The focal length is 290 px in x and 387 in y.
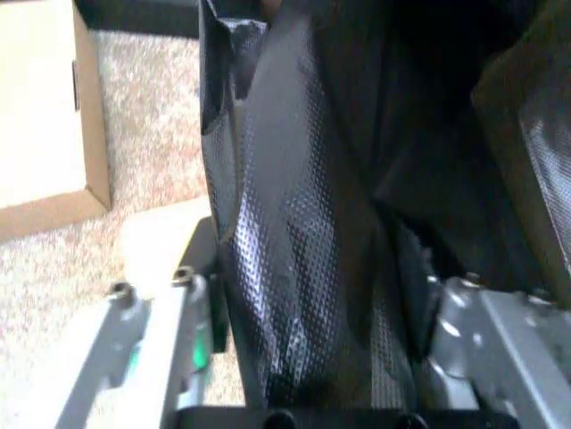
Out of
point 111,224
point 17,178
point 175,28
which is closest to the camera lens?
point 17,178

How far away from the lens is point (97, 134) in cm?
33.1

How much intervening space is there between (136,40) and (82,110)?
0.131 meters

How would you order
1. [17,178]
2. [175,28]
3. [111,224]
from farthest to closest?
[175,28]
[111,224]
[17,178]

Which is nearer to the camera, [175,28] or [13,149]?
[13,149]

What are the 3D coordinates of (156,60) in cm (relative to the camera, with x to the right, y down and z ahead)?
(-17.6, -15.9, 39.2)

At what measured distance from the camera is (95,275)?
1.009 ft

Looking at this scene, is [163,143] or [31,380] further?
[163,143]

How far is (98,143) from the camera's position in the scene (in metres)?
0.329

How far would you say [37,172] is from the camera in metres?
0.272

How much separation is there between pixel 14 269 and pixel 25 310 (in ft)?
0.119

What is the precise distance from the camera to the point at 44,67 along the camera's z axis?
0.301 m

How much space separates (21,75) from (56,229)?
12.3 cm

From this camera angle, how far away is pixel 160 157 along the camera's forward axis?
0.358 metres

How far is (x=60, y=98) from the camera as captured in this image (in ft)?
0.969

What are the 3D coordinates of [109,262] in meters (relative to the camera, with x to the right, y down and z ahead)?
(-0.193, 0.038, 0.313)

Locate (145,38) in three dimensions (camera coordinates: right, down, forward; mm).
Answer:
(-193, -183, 396)

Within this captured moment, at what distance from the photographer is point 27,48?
0.994 feet

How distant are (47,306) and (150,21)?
0.942 ft

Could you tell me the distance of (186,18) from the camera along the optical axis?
382 millimetres

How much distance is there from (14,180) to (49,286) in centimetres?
8.7

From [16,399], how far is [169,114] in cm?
27.3

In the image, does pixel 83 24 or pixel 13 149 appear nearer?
pixel 13 149
